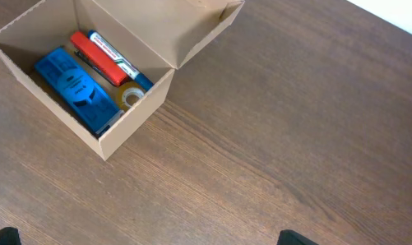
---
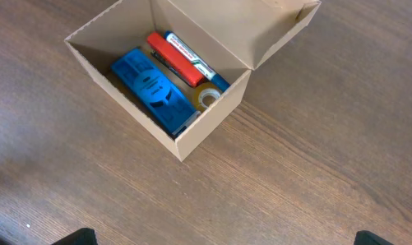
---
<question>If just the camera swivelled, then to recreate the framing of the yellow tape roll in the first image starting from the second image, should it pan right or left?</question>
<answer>Right.</answer>
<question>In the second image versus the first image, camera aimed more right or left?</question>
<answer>Left.</answer>
